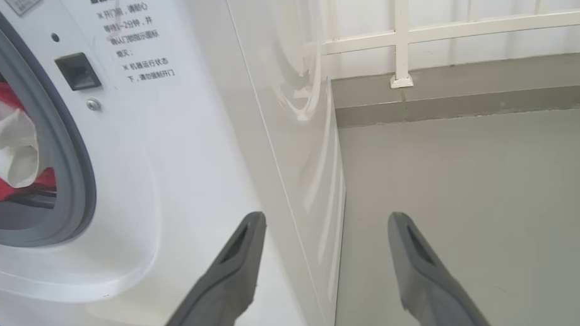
From the camera's point of view, which is nearer: the spot at pixel (259,64) or the low grey kerb @ (513,90)? Reply in plain English.
Looks like the spot at pixel (259,64).
Estimate how far from the lens the spot at pixel (425,148) is. Reply in plain English.
81.0 centimetres, roughly.
For this image, determine the depth of the white railing @ (481,25). Reply in plain English.
The white railing @ (481,25) sits about 85.4 centimetres away.
